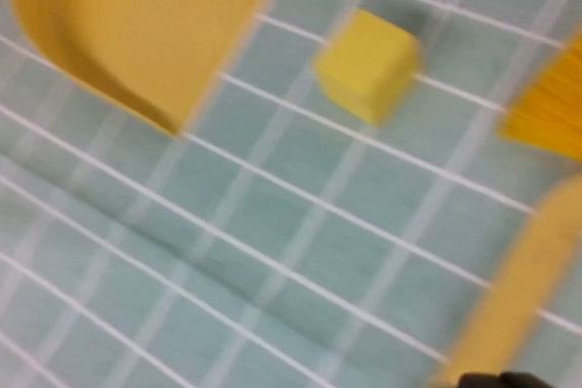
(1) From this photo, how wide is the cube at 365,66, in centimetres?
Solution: 4.4cm
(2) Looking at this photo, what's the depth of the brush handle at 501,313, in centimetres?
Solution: 25.8cm
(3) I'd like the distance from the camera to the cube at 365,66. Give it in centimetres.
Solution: 28.2cm
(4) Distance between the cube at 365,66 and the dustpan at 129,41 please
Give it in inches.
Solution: 6.3in
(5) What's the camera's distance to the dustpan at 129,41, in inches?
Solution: 14.6in
